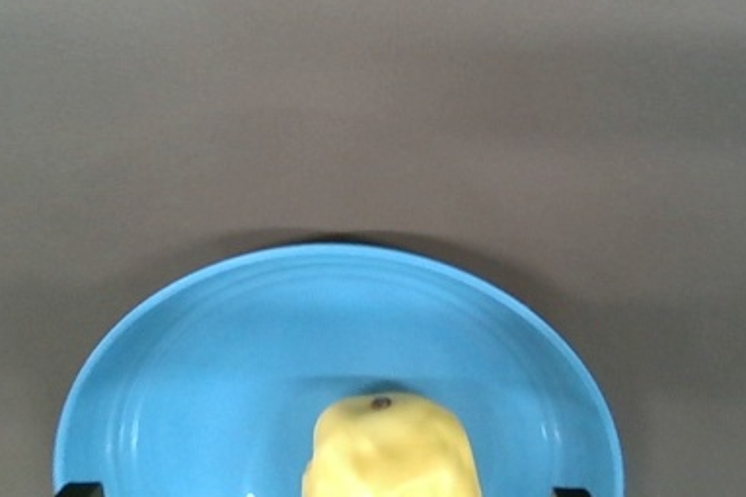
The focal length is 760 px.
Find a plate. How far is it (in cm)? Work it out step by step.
Pixel: (195, 402)
Endpoints: (55, 468), (620, 468)
Size in pixels = 620 - 55 = 565 px
Physical size ≈ 19.3 cm
Depth = focal length × physical size / size in pixels = 760 × 19.3 / 565 = 26.0 cm
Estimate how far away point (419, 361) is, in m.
0.26
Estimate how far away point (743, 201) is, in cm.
24.3
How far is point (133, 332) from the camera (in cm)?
24.3
